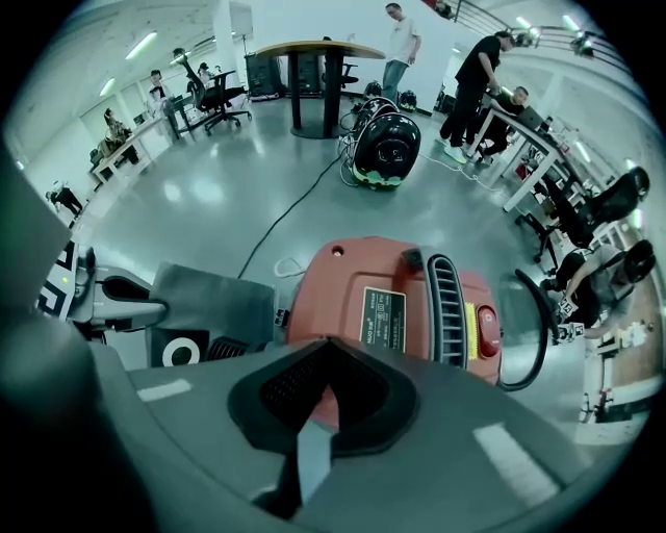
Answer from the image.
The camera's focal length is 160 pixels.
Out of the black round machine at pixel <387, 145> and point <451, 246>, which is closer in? The black round machine at pixel <387, 145>.
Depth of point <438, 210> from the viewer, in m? 0.807 metres.
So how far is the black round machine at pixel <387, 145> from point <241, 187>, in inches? 32.3 inches.
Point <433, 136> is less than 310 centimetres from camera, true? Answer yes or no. Yes.
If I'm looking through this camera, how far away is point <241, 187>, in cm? 82.0 centimetres.
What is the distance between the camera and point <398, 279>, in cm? 13.4 centimetres.
